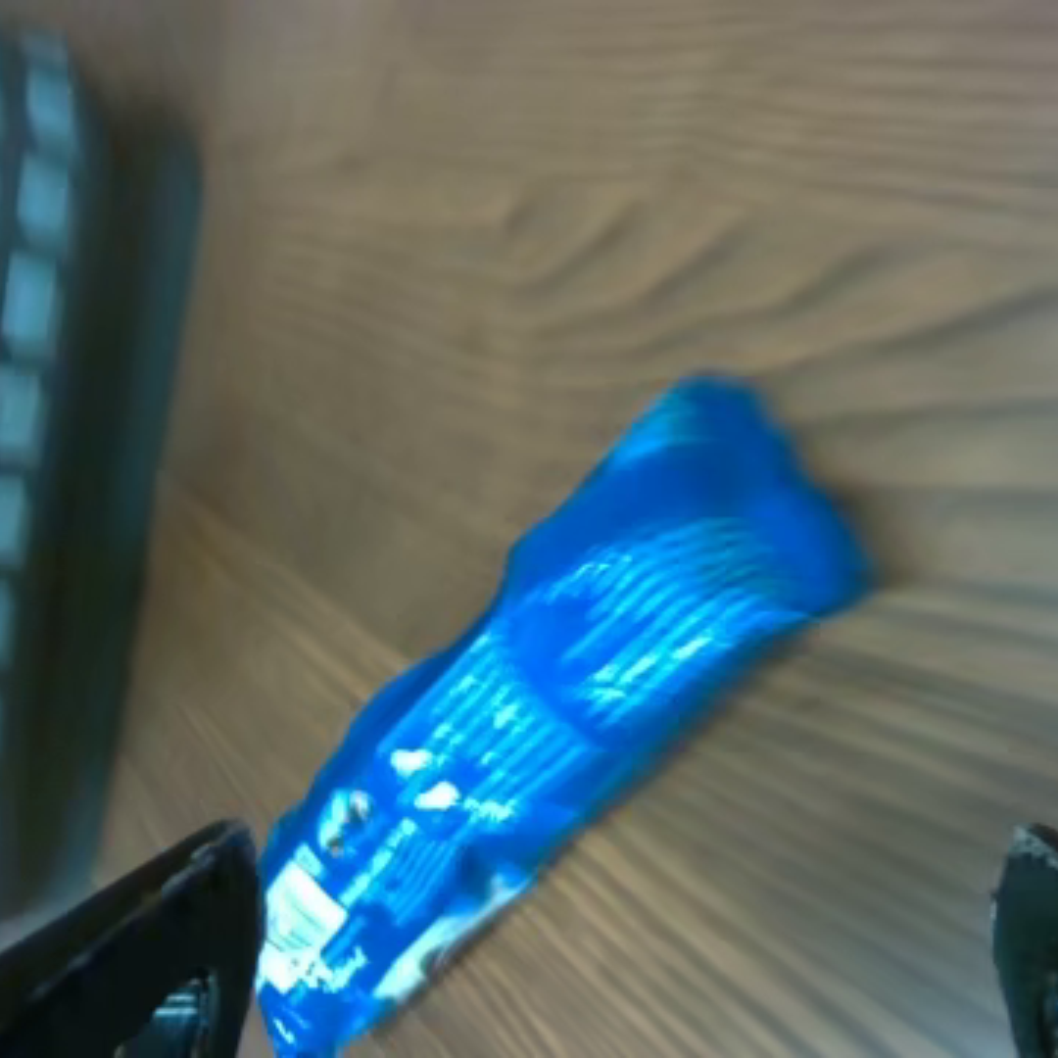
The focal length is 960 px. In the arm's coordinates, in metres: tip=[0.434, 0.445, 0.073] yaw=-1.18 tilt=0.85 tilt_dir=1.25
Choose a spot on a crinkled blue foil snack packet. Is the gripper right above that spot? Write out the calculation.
Crinkled blue foil snack packet: at (695, 553)
Going straight down, the gripper lands at: (929, 777)
Gap right in the image ~ -0.023 m
Gap up in the image ~ 0.034 m
Image right, in the arm's axes = (cos(yaw), sin(yaw)) = (cos(-1.18), sin(-1.18)) = (0.381, -0.925)
Image up, in the arm's axes = (-sin(yaw), cos(yaw)) = (0.925, 0.381)
Move = gap right * image right + gap up * image up = -0.023 * (0.381, -0.925) + 0.034 * (0.925, 0.381) = (0.023, 0.034) m
New position = tip + move = (0.434, 0.445) + (0.023, 0.034) = (0.457, 0.479) m
Length of the move = sqrt(0.023**2 + 0.034**2) = 0.041 m
Lined up (within 0.02 m)? 0.041 >= 0.02, so no
